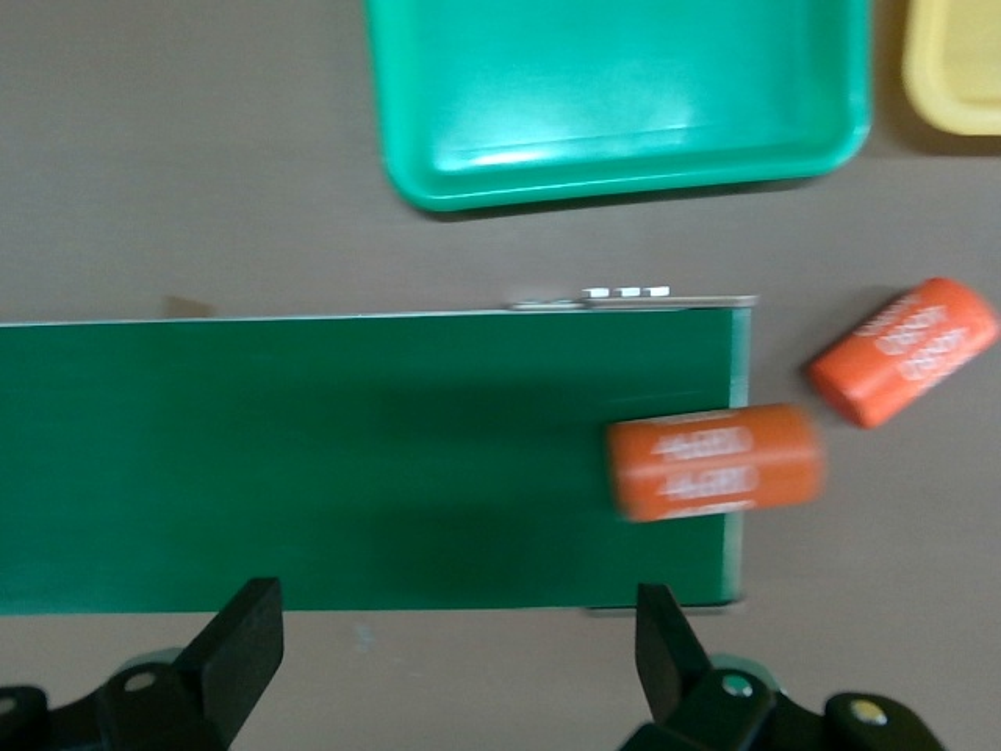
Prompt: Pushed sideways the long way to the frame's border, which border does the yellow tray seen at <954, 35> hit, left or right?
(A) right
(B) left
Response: B

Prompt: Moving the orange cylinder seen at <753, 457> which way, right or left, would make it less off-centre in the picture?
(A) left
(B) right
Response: A

